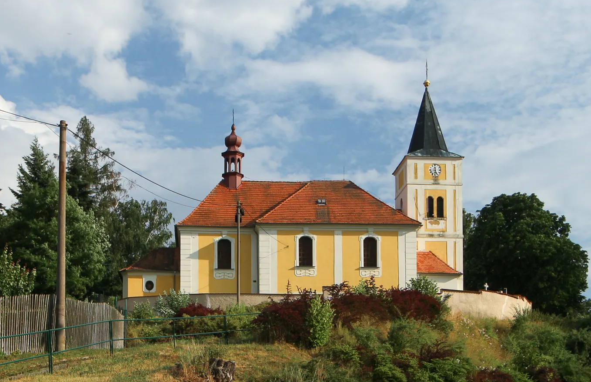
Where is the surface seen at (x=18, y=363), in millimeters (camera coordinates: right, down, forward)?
(-7187, 4497, 18908)

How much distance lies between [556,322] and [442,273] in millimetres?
7276

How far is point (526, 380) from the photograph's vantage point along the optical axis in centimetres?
2513

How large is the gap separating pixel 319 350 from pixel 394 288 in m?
6.82

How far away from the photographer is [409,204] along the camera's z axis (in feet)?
173

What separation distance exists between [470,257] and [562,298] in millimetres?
8949

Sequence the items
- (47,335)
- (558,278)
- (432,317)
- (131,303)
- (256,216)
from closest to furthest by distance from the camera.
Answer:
(47,335) → (432,317) → (131,303) → (256,216) → (558,278)

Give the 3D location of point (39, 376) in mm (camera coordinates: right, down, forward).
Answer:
(-5711, 4138, 16269)

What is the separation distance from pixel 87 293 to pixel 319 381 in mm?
35825

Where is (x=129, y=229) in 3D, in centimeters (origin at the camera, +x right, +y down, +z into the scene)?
(-1259, 294, 5615)

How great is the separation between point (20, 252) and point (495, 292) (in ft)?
88.6

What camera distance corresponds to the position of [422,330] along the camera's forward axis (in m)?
24.3

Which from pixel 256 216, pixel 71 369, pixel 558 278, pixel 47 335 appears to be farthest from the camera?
pixel 558 278

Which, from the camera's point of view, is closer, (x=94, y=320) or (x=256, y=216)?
(x=94, y=320)

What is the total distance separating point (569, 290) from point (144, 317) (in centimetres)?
3669

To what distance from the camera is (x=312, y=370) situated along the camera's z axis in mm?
19311

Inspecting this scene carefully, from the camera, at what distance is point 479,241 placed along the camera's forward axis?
6122cm

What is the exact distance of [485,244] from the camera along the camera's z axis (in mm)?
60228

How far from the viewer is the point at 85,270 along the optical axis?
45885 millimetres

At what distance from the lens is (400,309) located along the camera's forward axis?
85.8 feet

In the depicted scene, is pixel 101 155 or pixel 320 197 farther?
pixel 101 155

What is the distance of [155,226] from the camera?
5980 centimetres

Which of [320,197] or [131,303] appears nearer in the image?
[131,303]
